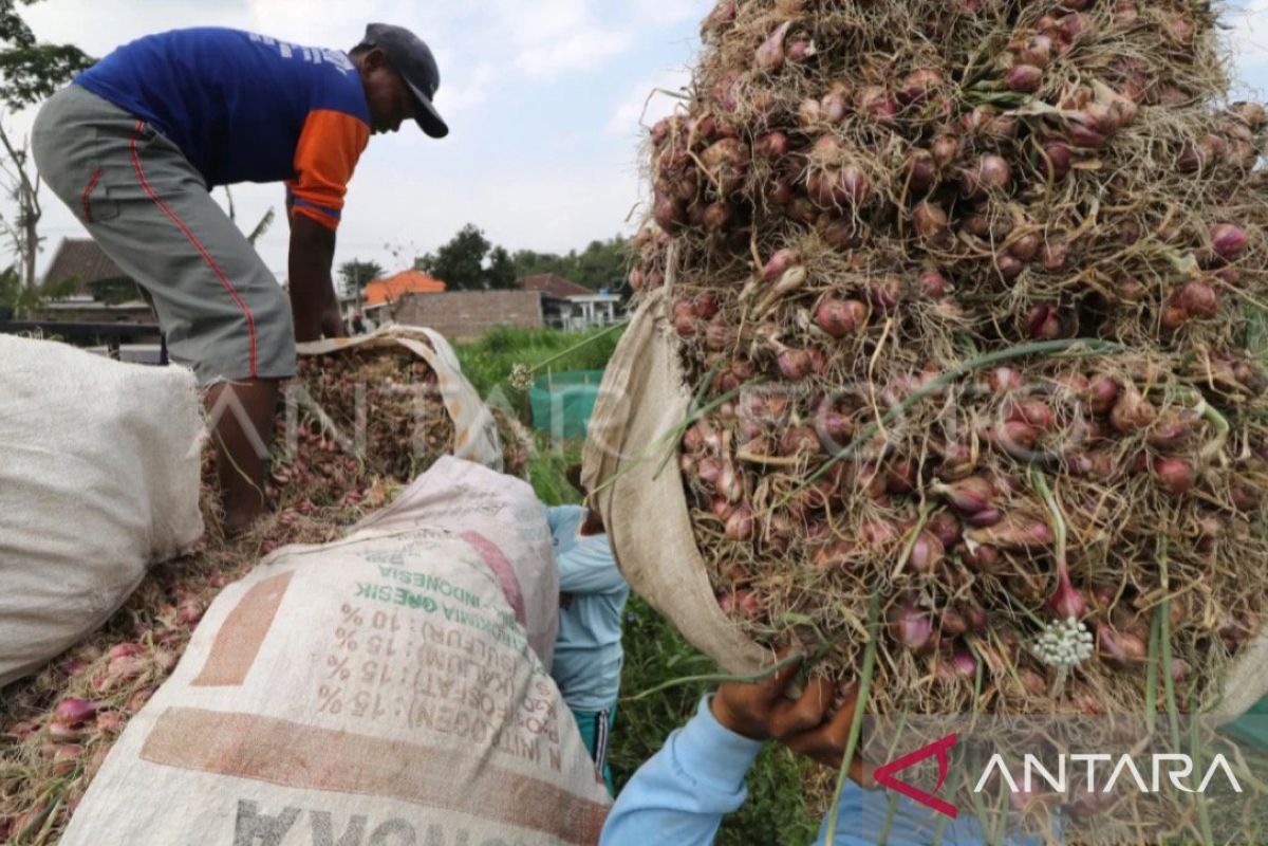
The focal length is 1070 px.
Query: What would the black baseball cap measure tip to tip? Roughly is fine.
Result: 1 ft.
